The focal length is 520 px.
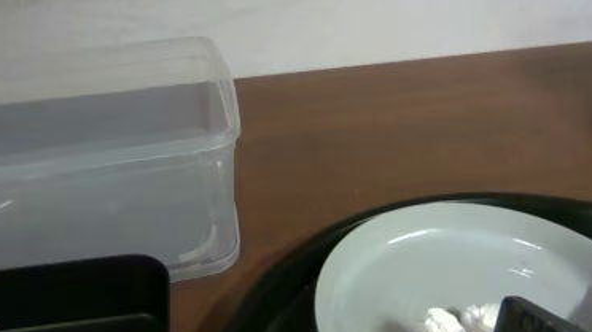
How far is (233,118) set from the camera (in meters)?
0.300

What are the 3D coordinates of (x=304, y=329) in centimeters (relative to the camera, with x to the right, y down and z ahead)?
(0.4, 9.3, 30.1)

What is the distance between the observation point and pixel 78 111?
17.43 inches

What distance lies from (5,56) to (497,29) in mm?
579

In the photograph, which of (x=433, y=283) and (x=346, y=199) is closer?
(x=433, y=283)

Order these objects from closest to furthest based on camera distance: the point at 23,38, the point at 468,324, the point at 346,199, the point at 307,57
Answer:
1. the point at 468,324
2. the point at 346,199
3. the point at 23,38
4. the point at 307,57

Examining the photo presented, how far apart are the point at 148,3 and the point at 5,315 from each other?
36.6cm

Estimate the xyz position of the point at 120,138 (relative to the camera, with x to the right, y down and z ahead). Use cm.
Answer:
(-16.4, -2.5, 46.7)

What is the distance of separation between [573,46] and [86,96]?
0.586 metres

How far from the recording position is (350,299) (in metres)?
0.304

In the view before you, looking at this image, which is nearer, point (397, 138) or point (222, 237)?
point (222, 237)

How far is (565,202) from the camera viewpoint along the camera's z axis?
14.56 inches

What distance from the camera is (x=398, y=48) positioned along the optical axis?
0.634 meters

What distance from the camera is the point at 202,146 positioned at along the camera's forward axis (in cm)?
28.2

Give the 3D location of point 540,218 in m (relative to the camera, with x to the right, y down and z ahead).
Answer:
(0.154, 0.033, 0.343)

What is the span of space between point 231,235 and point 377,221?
9.5cm

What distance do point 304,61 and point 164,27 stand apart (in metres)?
0.169

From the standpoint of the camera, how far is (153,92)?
0.448 meters

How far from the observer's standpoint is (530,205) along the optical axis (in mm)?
369

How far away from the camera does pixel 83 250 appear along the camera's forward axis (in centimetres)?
30.8

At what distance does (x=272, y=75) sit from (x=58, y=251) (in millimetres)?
370

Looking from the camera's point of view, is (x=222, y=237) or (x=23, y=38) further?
(x=23, y=38)

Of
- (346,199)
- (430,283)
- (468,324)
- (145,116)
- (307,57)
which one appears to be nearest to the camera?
(468,324)
